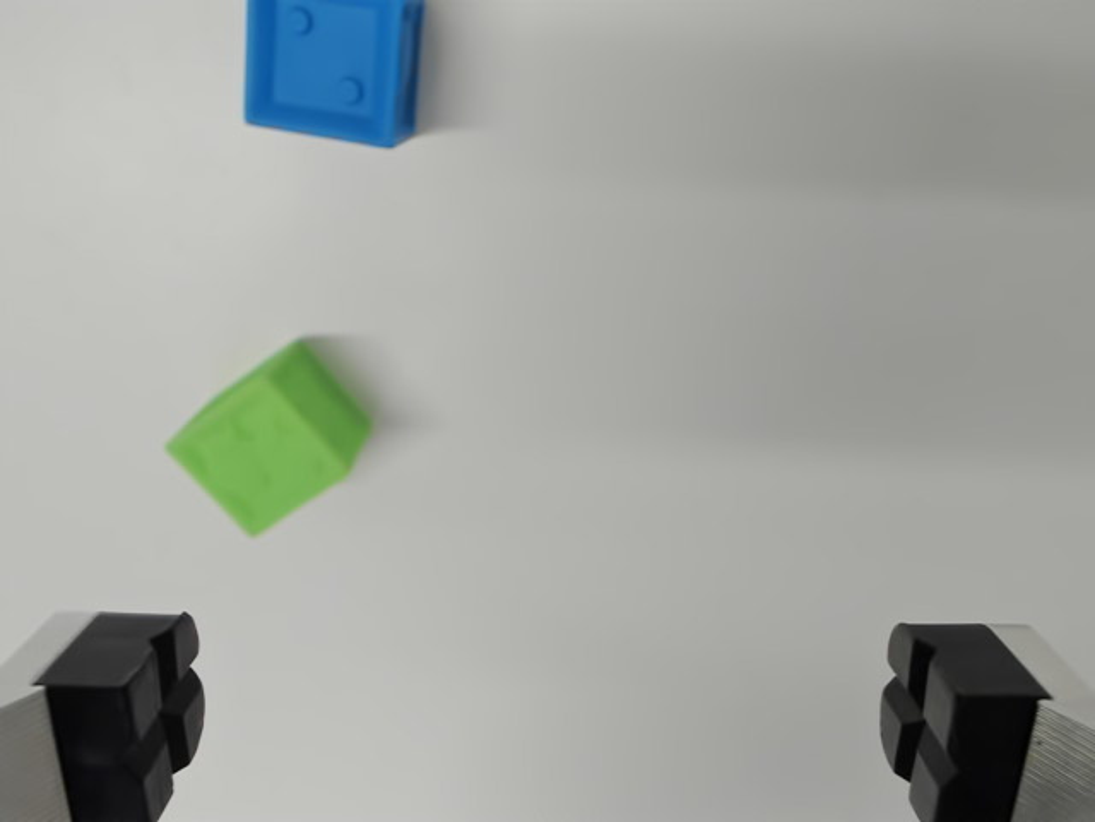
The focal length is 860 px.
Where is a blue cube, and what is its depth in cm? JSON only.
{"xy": [334, 67], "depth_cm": 30.9}
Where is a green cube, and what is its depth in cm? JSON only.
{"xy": [269, 435], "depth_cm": 35.8}
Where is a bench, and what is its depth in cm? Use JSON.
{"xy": [736, 394], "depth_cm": 40.7}
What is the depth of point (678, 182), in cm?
37.2
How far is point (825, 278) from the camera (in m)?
0.387
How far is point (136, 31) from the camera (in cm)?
35.0
